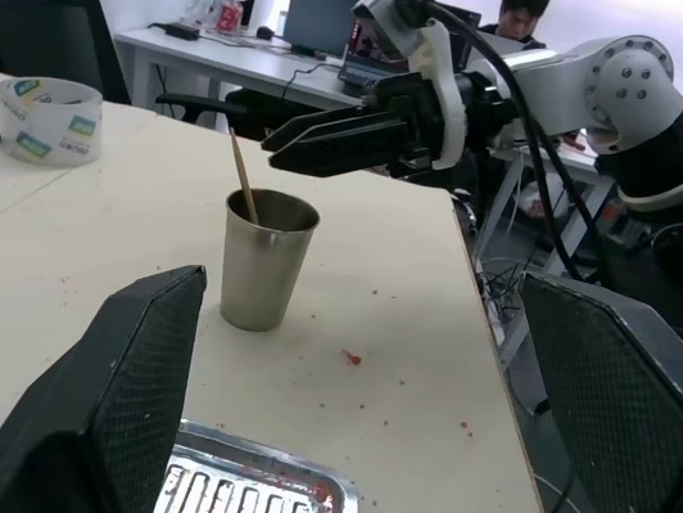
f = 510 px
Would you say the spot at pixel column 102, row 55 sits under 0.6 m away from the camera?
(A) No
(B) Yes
A
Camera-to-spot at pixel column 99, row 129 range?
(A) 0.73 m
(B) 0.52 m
B
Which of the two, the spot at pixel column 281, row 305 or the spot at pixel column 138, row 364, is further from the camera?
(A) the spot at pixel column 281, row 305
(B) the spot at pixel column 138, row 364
A
